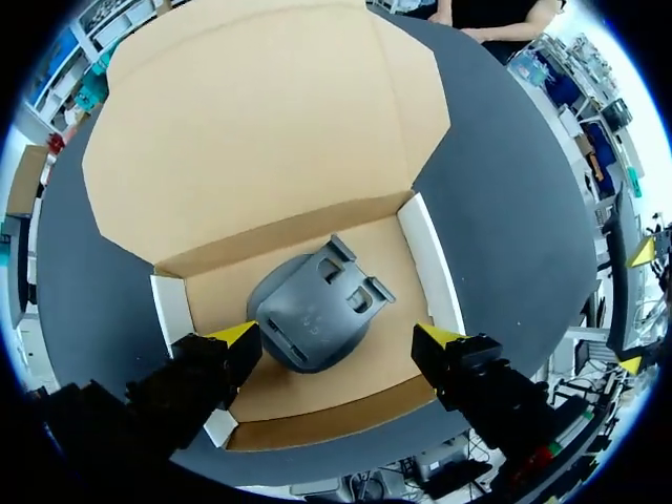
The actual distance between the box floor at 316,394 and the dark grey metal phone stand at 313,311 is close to 7.4cm.
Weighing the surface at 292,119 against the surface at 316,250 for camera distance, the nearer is the surface at 292,119.
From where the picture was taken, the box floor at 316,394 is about 14.3cm away.
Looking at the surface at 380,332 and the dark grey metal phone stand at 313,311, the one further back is the surface at 380,332.
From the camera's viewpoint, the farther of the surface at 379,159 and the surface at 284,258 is the surface at 284,258.
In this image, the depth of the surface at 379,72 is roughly 10.1cm.
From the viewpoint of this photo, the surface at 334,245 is 13.8cm away.
